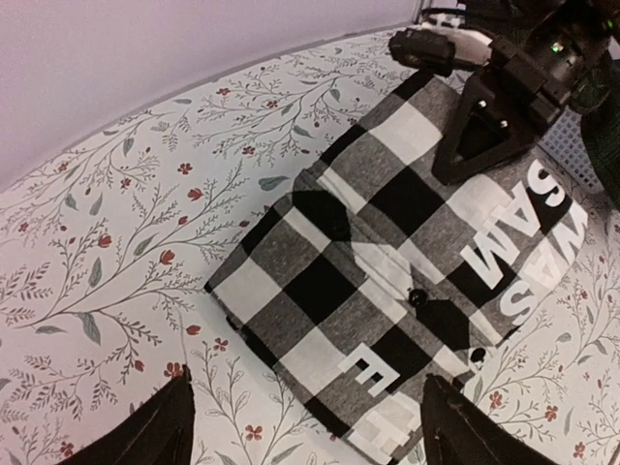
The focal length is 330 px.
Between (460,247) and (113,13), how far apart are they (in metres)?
0.44

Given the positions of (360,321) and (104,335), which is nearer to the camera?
(360,321)

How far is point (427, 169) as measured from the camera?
0.699 ft

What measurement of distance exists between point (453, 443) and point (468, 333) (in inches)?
5.92

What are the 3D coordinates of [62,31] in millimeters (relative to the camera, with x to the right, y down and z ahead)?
(-282, -226, 261)

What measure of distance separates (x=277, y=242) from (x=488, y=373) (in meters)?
0.22

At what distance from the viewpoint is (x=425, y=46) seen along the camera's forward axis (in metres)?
0.22

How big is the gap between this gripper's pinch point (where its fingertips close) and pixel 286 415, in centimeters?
16.0

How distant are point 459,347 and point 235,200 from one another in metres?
0.24

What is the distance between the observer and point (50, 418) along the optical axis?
0.19 meters

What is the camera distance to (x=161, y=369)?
23.3 cm

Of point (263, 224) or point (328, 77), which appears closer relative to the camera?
point (263, 224)

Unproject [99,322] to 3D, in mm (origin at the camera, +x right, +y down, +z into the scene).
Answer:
(-185, 84, 246)

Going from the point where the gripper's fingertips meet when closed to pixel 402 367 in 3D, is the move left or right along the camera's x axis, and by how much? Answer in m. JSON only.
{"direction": "right", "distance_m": 0.064}

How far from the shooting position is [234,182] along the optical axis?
1.101ft

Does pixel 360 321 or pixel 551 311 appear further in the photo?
pixel 551 311

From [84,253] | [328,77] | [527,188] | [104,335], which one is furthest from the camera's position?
[328,77]

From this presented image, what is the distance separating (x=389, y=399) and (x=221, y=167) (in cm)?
27.8

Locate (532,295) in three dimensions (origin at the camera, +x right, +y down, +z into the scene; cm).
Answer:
(16.0, 4.8, 19.4)

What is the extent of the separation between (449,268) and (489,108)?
0.11m

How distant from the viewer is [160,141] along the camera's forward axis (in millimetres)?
363

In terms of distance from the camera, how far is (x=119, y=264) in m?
0.28

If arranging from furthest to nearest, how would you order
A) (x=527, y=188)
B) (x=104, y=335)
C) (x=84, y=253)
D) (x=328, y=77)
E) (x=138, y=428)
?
1. (x=328, y=77)
2. (x=84, y=253)
3. (x=104, y=335)
4. (x=527, y=188)
5. (x=138, y=428)

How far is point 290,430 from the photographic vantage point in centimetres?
21.8

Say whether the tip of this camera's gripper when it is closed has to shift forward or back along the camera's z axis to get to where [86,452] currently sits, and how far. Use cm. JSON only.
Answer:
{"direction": "back", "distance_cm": 4.5}

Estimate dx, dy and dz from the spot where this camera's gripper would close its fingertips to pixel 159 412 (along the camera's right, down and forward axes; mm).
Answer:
(-38, -5, -25)

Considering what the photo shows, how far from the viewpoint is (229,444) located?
20.8 cm
